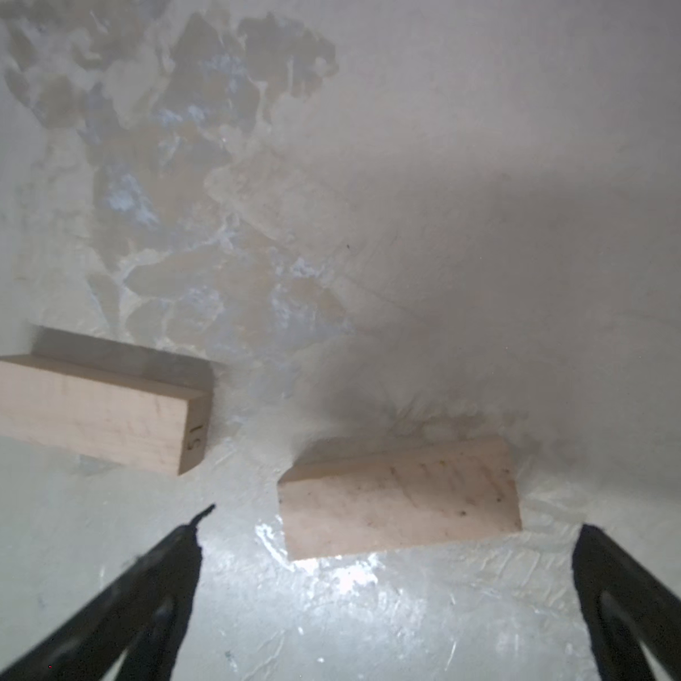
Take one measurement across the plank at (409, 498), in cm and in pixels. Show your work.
Real span ~ 7.4 cm
Edges: (281, 515), (515, 484)
Span in pixels = sqrt((515 - 281)**2 + (515 - 484)**2) = 236 px
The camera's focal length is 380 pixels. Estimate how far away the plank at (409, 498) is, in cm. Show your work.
Distance from the camera = focal length * real span / span in pixels = 380 * 7.4 / 236 = 11.9 cm
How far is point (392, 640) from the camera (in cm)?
13.6
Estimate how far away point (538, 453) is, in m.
0.131
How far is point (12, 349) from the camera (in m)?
0.147
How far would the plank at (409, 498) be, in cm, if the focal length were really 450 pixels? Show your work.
Distance from the camera = focal length * real span / span in pixels = 450 * 7.4 / 236 = 14.1 cm
